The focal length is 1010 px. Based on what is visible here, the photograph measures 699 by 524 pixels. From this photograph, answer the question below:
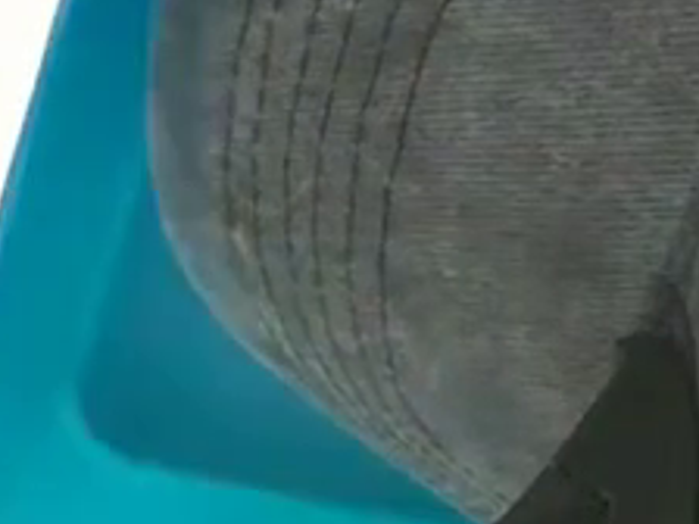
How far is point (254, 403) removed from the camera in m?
0.225

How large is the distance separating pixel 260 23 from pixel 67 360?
0.111 metres

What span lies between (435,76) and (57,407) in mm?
131

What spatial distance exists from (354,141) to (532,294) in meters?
0.027

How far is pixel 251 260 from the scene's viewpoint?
0.416ft

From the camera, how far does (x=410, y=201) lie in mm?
116

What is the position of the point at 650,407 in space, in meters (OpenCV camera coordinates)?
(0.025, 0.012, 0.081)

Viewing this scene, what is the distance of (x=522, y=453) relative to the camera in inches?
4.71

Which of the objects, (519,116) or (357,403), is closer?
(519,116)

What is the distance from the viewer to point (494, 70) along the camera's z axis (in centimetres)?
11.0

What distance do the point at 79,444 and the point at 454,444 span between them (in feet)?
0.379

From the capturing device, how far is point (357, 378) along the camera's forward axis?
0.130 metres

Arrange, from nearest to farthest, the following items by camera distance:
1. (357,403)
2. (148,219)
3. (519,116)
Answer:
(519,116), (357,403), (148,219)

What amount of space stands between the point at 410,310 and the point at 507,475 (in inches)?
0.92

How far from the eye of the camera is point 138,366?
22.1cm

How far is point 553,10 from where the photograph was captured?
0.106m

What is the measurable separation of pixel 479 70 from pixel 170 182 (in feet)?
0.134

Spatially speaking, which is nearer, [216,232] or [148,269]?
[216,232]

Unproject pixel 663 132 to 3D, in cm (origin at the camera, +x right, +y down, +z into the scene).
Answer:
(3.3, -1.3, 10.1)

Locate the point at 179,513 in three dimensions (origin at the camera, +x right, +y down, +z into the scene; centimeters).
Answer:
(-3.3, 5.2, 22.7)

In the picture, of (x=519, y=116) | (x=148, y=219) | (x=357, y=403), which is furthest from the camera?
(x=148, y=219)

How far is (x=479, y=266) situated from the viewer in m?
0.115
